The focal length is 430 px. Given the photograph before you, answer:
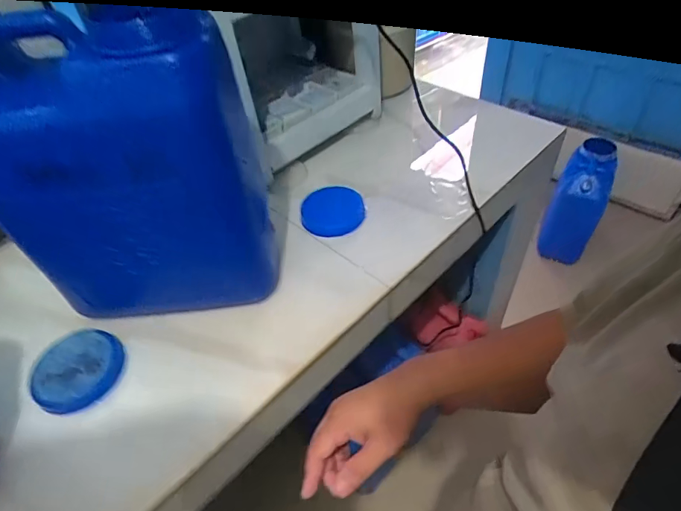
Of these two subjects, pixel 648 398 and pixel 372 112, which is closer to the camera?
pixel 648 398

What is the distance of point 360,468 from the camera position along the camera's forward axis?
1.389 ft

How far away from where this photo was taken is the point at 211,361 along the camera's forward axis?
62.4cm

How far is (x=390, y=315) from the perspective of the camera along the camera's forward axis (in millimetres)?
735

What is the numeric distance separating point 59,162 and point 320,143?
0.540 m

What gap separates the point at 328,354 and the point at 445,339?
61.5 cm

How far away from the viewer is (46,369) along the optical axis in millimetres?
610

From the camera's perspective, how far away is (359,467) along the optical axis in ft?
1.391

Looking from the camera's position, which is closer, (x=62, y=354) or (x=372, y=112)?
(x=62, y=354)

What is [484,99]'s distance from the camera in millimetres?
1925

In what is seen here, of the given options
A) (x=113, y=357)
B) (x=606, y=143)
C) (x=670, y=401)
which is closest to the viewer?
(x=670, y=401)

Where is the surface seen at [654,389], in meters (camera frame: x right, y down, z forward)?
(0.163, 0.070, 0.224)

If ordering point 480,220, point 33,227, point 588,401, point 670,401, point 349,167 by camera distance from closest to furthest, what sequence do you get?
point 670,401 → point 588,401 → point 33,227 → point 480,220 → point 349,167

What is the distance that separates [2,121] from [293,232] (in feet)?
1.437

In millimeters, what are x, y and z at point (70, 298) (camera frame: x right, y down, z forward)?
(-399, 63, 637)

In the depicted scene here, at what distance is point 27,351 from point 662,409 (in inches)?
32.40

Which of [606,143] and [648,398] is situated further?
[606,143]

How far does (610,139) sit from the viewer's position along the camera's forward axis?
1711 millimetres

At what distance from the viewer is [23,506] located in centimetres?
50.5

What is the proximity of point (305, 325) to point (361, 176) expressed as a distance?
640mm

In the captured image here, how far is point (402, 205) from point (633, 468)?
0.659 metres

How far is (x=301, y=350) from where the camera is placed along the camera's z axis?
0.622 meters

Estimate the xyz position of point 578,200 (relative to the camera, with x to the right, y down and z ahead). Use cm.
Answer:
(90.2, -20.8, 163.3)
